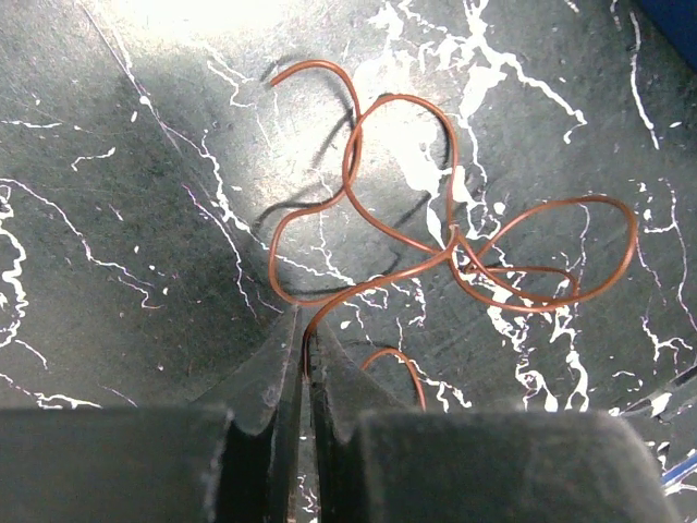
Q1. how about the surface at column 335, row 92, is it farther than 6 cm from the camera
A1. yes

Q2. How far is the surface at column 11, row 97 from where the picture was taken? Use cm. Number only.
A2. 11.8

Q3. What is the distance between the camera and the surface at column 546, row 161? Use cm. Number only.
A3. 18.0

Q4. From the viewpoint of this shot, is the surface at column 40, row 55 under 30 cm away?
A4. yes

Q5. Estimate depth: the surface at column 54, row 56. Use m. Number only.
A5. 0.118

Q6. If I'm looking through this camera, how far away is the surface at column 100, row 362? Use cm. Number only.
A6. 15.1

